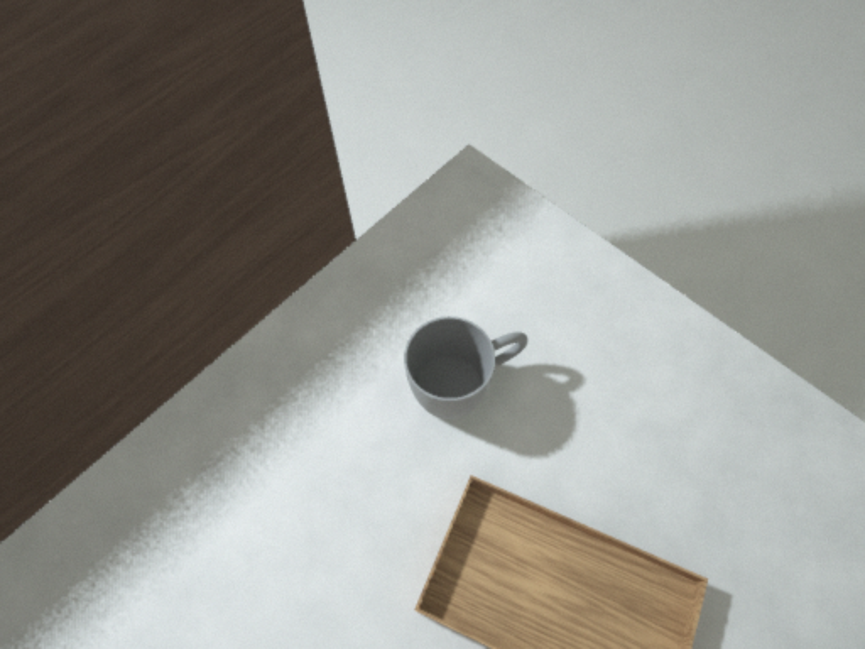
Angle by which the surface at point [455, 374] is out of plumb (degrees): 90
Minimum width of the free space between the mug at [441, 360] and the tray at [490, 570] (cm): 5.6
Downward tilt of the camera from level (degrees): 64
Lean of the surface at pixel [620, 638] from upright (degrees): 90
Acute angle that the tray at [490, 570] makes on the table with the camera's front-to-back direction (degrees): 64
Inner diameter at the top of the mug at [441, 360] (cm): 7.7
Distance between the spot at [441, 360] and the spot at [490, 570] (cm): 20.3
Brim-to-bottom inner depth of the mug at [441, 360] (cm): 7.2
